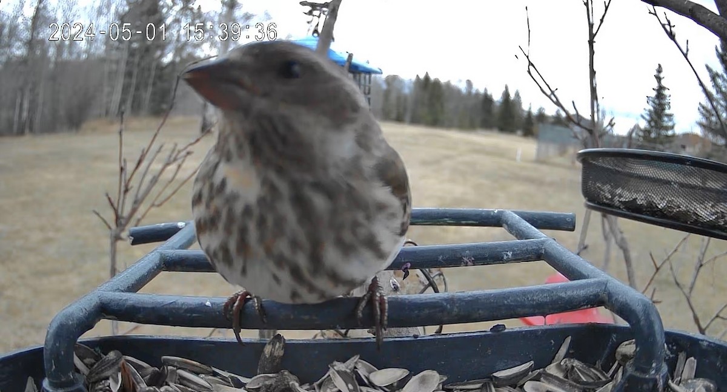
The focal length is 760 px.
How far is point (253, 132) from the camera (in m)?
0.143
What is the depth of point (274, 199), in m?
0.151
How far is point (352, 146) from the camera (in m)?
0.154
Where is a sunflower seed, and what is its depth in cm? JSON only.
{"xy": [186, 364], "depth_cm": 19.0}
